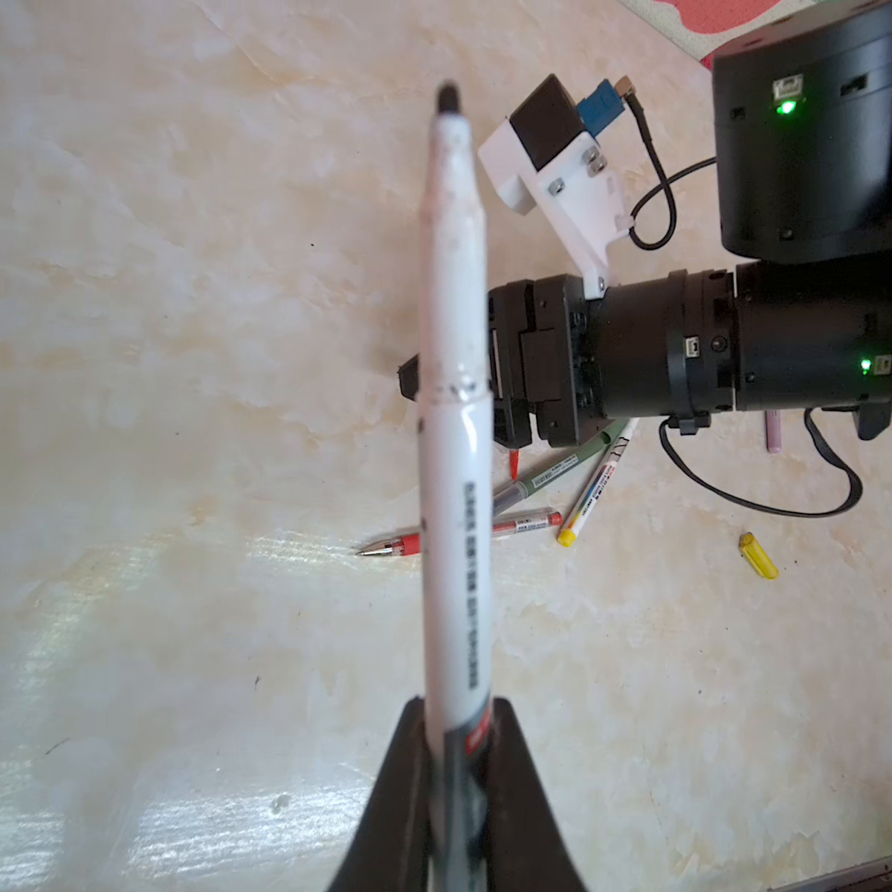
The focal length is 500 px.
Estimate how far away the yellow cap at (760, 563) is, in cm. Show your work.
Physical size ≈ 4.5 cm
Edges: (741, 536), (772, 579)
Apparent size = √((772 - 741)² + (579 - 536)²) = 53 px
Distance = focal length · physical size / apparent size = 500 · 4.5 / 53 = 42.5 cm
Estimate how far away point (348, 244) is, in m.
0.304
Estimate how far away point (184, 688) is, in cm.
22.4
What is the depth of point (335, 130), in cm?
31.4
